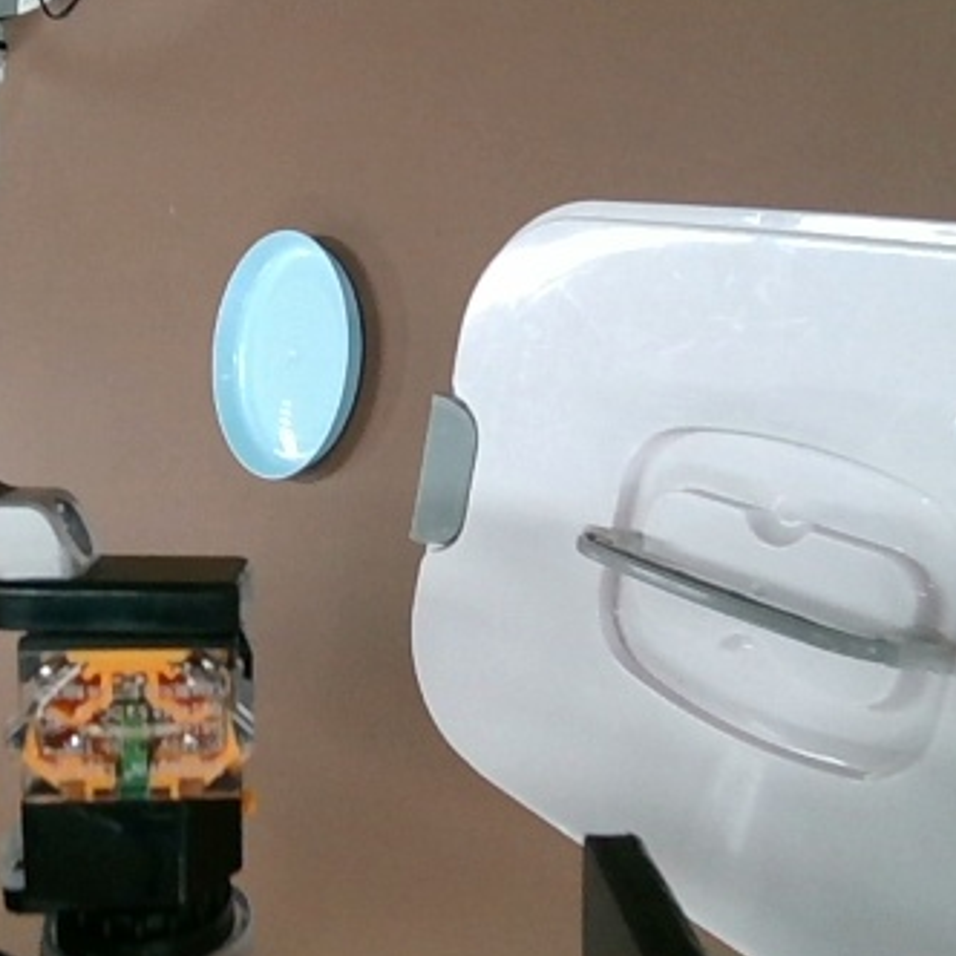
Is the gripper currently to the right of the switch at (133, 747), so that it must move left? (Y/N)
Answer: Y.
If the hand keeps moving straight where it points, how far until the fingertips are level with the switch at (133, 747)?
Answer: 0.5 in.
